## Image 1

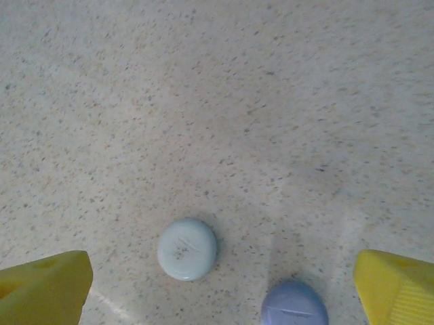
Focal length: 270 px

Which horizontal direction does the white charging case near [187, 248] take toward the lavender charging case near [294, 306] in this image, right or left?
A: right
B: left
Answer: A
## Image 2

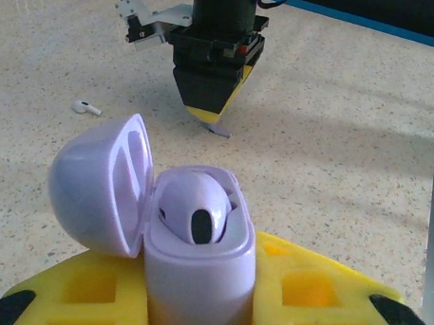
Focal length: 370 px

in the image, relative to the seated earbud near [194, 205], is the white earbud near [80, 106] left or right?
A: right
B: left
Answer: B
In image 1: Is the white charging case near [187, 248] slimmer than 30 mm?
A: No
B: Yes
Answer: A
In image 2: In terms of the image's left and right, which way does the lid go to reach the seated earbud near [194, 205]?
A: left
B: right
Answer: B
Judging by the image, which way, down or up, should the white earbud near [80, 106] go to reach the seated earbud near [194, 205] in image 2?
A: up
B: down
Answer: B
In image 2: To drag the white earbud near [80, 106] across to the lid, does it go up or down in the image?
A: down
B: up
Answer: A
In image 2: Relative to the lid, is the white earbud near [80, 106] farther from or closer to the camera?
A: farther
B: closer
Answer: A
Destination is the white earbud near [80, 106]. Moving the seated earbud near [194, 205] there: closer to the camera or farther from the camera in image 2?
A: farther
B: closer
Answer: A
